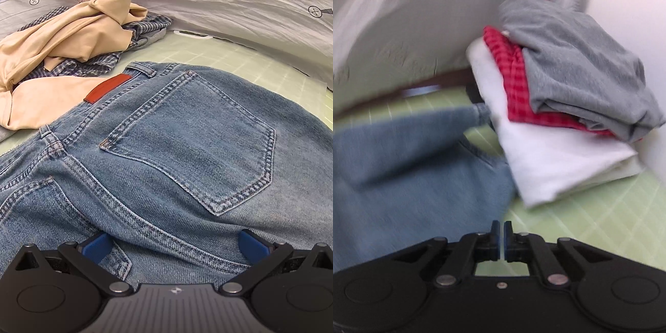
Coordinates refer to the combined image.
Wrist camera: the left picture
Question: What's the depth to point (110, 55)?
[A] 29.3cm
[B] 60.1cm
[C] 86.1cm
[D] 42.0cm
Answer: A

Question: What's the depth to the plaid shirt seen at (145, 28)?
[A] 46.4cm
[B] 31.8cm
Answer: B

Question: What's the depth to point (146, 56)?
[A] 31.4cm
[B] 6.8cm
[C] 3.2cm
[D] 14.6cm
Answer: A

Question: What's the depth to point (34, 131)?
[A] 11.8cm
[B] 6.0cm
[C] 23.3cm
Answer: C

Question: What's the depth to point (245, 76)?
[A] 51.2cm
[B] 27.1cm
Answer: B

